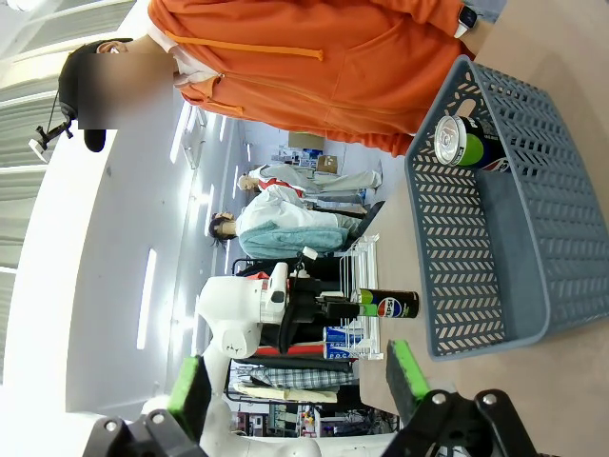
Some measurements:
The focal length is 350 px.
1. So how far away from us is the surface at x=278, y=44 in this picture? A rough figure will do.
21 in, roughly.
